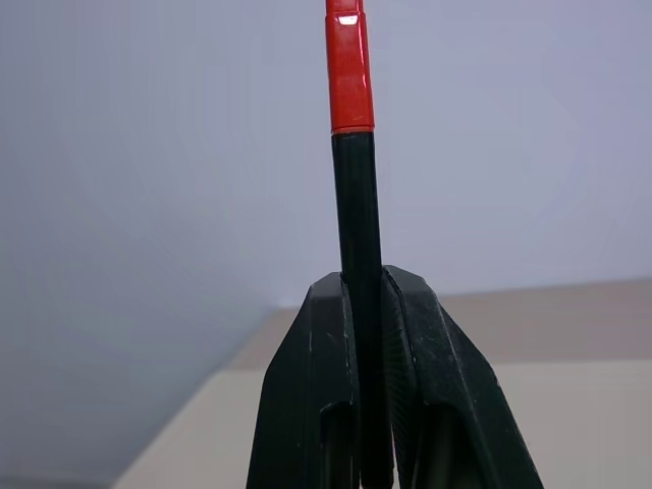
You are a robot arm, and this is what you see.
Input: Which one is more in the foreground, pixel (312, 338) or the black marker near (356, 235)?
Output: Looks like pixel (312, 338).
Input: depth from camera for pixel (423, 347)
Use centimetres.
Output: That's 6.5 centimetres.
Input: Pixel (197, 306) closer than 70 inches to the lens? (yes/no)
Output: yes
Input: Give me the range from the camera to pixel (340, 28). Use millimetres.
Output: The camera is 94 millimetres from pixel (340, 28).
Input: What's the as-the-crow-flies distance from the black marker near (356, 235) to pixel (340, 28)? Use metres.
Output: It's about 0.049 metres.
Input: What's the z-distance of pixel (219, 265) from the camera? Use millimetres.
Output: 723 millimetres from the camera.
